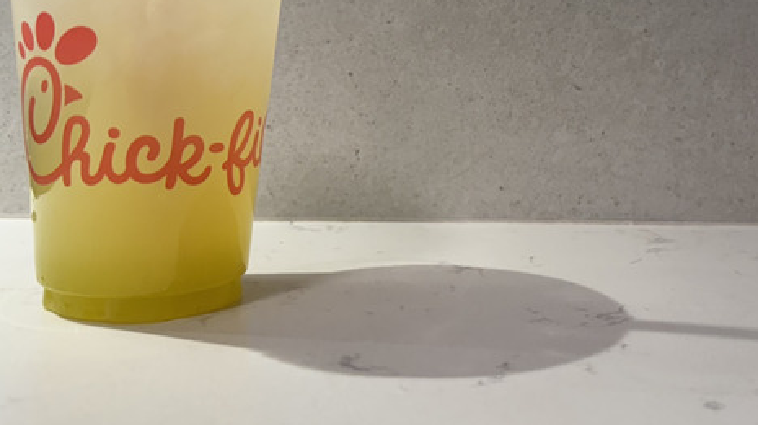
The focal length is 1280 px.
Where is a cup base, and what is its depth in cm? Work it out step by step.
Location: (144, 305)
Edge pixels: (44, 308), (242, 298)
Size in the image = √((242 − 44)² + (308 − 298)²) = 198 px
True size ≈ 6.2 cm
Depth = focal length × true size ÷ size in the image = 1280 × 6.2 ÷ 198 = 40.1 cm
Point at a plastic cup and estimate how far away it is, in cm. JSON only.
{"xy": [142, 92], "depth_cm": 38.9}
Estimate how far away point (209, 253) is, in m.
0.41
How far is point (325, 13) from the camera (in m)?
0.55
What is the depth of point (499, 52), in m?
0.56
